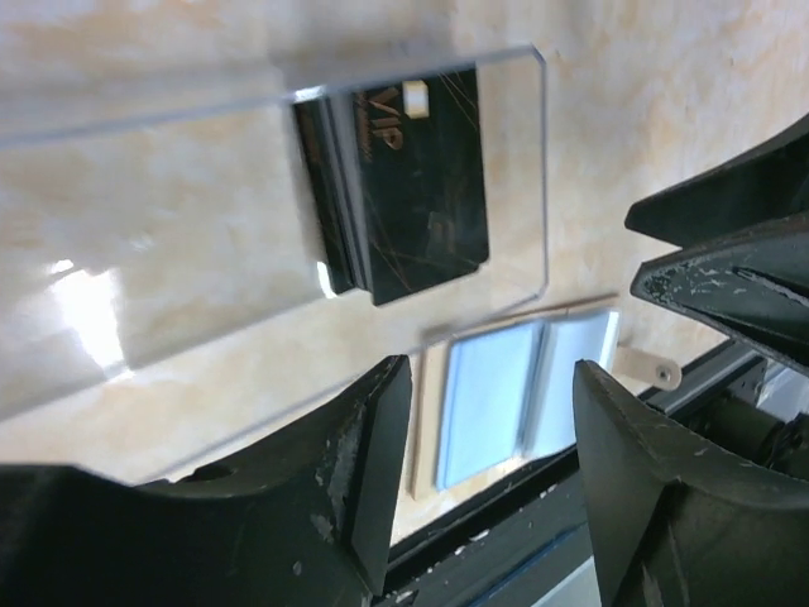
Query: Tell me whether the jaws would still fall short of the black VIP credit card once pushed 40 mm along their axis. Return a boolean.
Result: true
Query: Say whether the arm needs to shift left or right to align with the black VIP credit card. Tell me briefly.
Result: It's left for the black VIP credit card.
